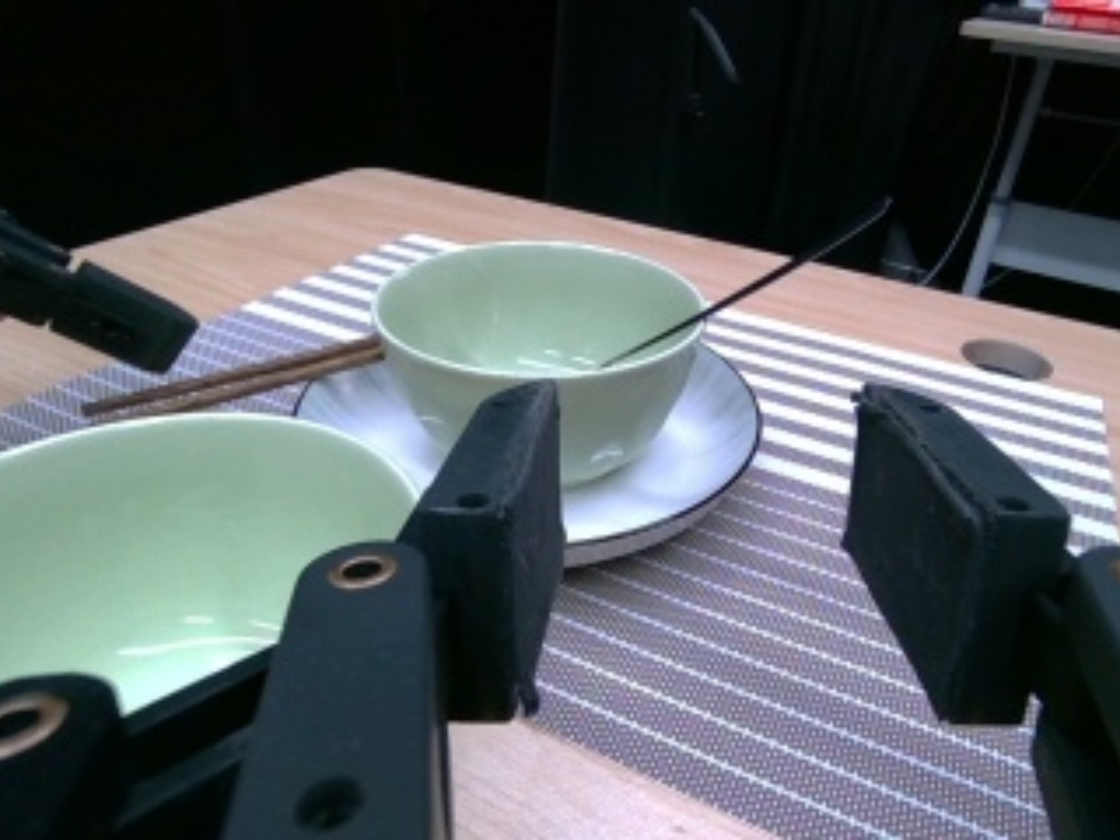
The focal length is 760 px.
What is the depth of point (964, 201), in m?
1.926
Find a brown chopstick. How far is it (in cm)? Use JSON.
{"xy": [201, 393], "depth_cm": 29.2}
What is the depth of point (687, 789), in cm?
20.2
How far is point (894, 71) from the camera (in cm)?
184.8
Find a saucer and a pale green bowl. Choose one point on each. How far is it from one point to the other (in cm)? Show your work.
Saucer: pixel (649, 498), depth ≈ 29.1 cm
Pale green bowl: pixel (505, 313), depth ≈ 33.4 cm
Gap across the image ≈ 9.9 cm
Depth gap = 33.4 - 29.1 = 4.3 cm
Total distance = sqrt(gap across the image^2 + depth gap^2) = sqrt(9.9^2 + 4.3^2) = 10.8 cm
